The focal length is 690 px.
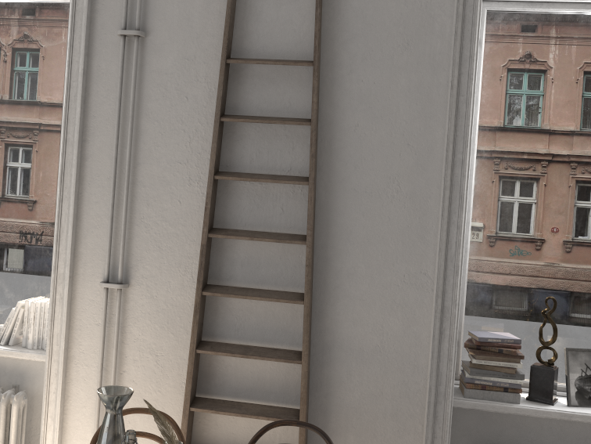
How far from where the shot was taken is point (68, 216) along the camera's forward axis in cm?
320

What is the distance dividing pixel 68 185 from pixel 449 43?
184cm

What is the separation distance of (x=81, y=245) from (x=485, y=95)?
210cm

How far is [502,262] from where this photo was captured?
138 inches

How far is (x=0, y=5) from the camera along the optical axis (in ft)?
12.3

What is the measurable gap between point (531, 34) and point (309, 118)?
1248mm

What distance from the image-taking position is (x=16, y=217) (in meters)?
3.78

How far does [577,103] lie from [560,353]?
1.22 meters

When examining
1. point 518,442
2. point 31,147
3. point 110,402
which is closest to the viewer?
point 110,402

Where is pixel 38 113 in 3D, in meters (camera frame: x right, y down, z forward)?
(-1.42, -0.60, 3.75)

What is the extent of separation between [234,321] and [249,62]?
115 cm

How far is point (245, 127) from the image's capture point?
10.2 feet

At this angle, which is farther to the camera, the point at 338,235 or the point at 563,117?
the point at 563,117

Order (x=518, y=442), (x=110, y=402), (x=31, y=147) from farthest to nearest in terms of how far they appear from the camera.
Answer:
1. (x=31, y=147)
2. (x=518, y=442)
3. (x=110, y=402)

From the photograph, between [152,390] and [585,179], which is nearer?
[152,390]

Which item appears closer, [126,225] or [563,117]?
[126,225]

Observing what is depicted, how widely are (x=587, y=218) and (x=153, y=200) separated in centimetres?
209

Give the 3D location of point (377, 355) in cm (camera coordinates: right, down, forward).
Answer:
(35, 58, 306)

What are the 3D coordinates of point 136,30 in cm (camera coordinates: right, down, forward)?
(-72, -87, 309)

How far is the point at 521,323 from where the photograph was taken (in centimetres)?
349

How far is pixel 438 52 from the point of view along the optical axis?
9.86 ft

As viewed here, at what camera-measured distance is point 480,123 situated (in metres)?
3.49

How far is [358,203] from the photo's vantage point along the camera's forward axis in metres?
3.06
